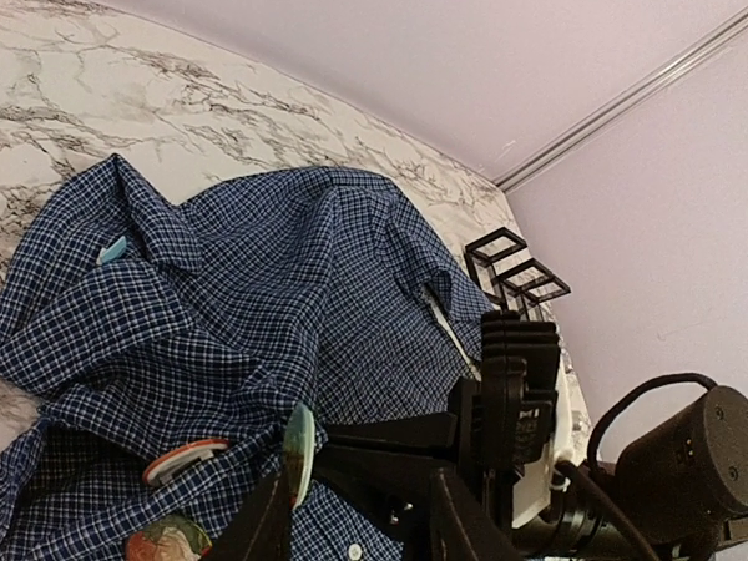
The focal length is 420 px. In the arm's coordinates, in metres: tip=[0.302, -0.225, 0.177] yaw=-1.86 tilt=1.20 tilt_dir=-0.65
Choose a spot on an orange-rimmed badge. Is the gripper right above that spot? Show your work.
Orange-rimmed badge: at (178, 460)
Spot straight below the gripper: (193, 500)
Offset right in the image ~ -0.014 m
Offset up in the image ~ 0.016 m
Image right, in the arm's axes = (cos(yaw), sin(yaw)) = (cos(-1.86), sin(-1.86)) = (-0.285, -0.958)
Image up, in the arm's axes = (-sin(yaw), cos(yaw)) = (0.958, -0.285)
Move = offset right * image right + offset up * image up = -0.014 * (-0.285, -0.958) + 0.016 * (0.958, -0.285) = (0.019, 0.009) m
Target = tip + move = (0.302, -0.225) + (0.019, 0.009) = (0.321, -0.216) m
Distance to move = sqrt(0.019**2 + 0.009**2) = 0.021 m
Lined up (within 0.02 m)? 0.021 >= 0.02, so no
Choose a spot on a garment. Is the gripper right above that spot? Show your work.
Garment: at (262, 296)
Spot straight below the gripper: (193, 500)
Offset right in the image ~ 0.040 m
Offset up in the image ~ 0.143 m
Image right, in the arm's axes = (cos(yaw), sin(yaw)) = (cos(-1.86), sin(-1.86)) = (-0.285, -0.958)
Image up, in the arm's axes = (-sin(yaw), cos(yaw)) = (0.958, -0.285)
Move = offset right * image right + offset up * image up = 0.040 * (-0.285, -0.958) + 0.143 * (0.958, -0.285) = (0.126, -0.079) m
Target = tip + move = (0.302, -0.225) + (0.126, -0.079) = (0.428, -0.304) m
Distance to move = sqrt(0.126**2 + (-0.079)**2) = 0.149 m
Lined up (within 0.02 m)? 0.149 >= 0.02, so no
